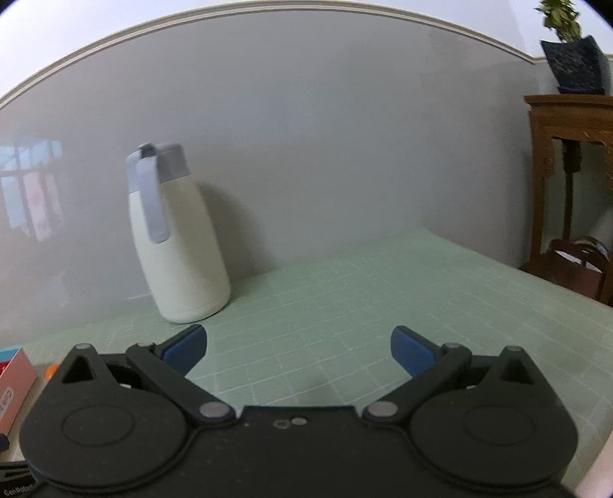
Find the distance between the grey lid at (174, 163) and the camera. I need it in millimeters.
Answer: about 347 millimeters
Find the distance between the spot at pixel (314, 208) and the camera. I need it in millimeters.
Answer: about 538 millimeters
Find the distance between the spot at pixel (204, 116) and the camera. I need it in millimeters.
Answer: about 435 millimeters
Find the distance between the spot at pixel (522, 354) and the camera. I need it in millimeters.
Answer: about 71 millimeters
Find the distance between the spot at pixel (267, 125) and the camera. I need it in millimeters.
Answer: about 471 millimeters
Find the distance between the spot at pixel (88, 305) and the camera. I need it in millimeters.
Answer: about 460 millimeters
